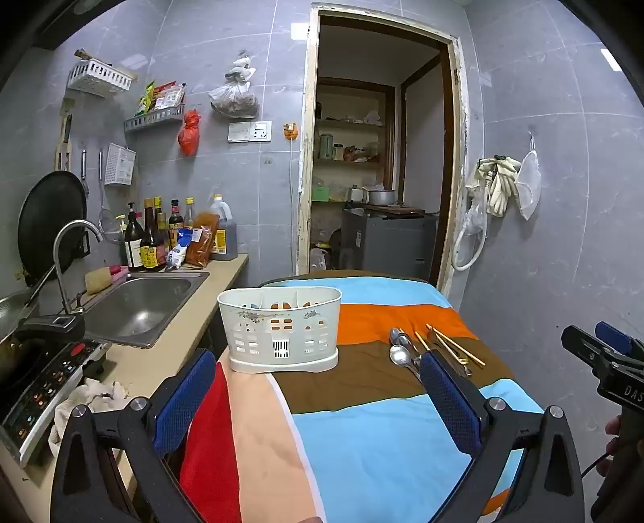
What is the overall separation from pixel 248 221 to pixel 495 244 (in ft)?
3.50

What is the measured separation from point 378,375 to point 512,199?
0.93m

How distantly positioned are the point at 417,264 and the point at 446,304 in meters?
0.91

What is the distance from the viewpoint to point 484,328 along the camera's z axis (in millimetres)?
958

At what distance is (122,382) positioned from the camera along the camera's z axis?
11.53 inches

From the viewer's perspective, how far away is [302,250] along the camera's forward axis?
102.4 cm

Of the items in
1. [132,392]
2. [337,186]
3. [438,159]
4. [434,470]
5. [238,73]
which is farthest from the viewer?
[337,186]

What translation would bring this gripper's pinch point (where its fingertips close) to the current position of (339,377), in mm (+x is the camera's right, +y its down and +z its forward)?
(34, 121, 243)

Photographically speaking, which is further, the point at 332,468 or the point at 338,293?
the point at 338,293

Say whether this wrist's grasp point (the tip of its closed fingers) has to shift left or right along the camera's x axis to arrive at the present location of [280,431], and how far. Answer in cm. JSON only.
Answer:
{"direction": "left", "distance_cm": 4.7}

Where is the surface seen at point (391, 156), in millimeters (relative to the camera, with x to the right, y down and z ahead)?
(661, -1117, 1968)

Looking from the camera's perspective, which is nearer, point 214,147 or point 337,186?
point 214,147

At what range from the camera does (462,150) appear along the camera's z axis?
89.2cm

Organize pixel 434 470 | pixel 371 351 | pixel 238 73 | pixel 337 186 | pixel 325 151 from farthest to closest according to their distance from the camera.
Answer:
1. pixel 337 186
2. pixel 325 151
3. pixel 238 73
4. pixel 371 351
5. pixel 434 470

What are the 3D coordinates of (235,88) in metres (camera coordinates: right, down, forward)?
(-0.304, -0.703, 0.670)

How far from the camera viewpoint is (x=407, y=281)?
74.8 cm

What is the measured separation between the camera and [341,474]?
0.690ft

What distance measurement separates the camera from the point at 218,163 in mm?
846

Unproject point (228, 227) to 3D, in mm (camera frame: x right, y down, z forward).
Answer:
(-333, -196, 860)

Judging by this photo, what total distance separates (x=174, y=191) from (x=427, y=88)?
1.77 meters

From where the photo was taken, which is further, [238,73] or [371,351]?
[238,73]

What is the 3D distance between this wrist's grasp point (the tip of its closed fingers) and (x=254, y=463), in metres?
0.21

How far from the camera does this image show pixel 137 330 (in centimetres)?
66.7

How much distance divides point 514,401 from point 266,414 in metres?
0.40

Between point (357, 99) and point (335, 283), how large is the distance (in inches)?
83.44

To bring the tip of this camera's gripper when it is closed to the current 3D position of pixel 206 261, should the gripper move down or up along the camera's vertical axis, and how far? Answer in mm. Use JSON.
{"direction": "up", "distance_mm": 103}

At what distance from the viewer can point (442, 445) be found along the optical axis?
0.746 ft
